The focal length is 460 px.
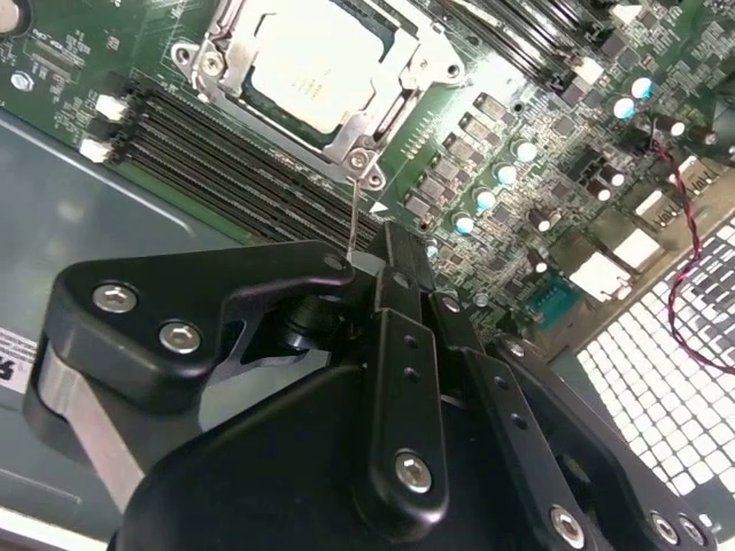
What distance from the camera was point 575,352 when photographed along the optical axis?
0.698 feet

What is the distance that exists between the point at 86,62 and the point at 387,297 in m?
0.17

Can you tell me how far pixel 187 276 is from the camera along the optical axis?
83 millimetres

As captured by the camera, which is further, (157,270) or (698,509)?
(698,509)

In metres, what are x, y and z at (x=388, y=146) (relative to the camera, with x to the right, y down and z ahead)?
(0.010, -0.057, 0.203)

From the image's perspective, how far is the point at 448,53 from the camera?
18.3 centimetres

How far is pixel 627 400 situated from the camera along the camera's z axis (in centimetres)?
17.7

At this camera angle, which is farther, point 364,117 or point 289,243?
point 364,117

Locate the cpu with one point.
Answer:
(310, 62)

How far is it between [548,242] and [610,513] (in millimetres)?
160

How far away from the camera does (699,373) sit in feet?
0.52

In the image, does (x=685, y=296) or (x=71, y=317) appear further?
(x=685, y=296)

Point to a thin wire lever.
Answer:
(354, 211)

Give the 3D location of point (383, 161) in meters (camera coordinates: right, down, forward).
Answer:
(0.008, -0.051, 0.206)

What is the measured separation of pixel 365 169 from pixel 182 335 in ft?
0.49

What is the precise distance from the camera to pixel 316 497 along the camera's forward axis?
60 mm

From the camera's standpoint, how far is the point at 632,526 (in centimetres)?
7.8

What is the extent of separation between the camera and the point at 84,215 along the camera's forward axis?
0.663 ft

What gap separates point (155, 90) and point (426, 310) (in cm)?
15.0
